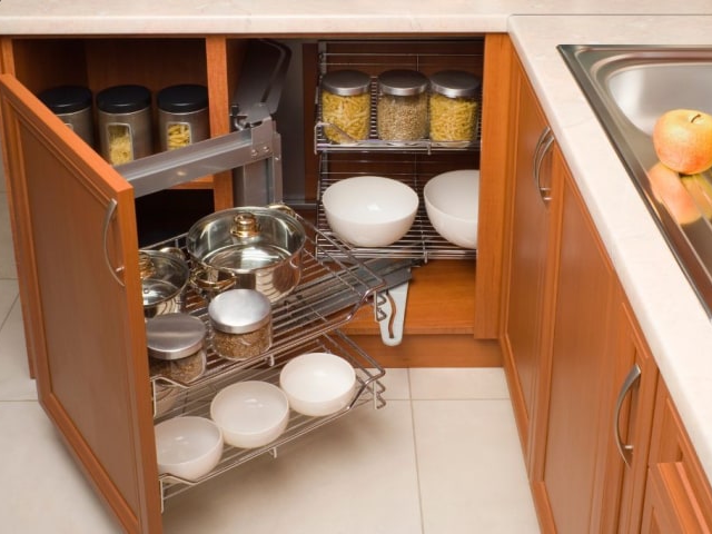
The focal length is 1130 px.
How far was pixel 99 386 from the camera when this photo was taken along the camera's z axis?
1926 mm

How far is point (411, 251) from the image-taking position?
257 cm

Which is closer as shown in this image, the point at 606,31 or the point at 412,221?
the point at 606,31

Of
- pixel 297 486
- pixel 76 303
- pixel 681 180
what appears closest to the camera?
pixel 681 180

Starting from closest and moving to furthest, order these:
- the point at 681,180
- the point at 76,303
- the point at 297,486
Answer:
1. the point at 681,180
2. the point at 76,303
3. the point at 297,486

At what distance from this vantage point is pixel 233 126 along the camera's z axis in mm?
2337

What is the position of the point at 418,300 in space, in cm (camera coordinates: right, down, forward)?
(14, 8, 259)

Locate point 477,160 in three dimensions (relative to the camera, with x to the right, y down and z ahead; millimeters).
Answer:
(304, -265, 2821)

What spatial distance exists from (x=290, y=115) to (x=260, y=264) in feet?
2.28

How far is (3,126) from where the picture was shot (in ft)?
7.06

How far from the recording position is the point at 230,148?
2.19m

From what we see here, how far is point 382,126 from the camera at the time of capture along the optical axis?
251cm

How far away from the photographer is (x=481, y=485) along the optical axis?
7.39 feet

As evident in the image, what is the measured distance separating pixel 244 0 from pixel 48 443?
100cm

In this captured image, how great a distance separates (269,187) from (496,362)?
0.69 meters

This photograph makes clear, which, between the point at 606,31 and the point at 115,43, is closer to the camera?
the point at 606,31

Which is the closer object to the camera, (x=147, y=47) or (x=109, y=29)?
(x=109, y=29)

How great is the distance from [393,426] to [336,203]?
516 mm

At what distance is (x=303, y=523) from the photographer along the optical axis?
2159 mm

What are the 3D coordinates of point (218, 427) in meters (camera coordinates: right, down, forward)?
(-0.25, 0.30, 2.09)

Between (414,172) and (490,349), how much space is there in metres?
0.52

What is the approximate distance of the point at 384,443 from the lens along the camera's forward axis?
2.37 metres

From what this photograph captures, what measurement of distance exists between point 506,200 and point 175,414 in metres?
0.83
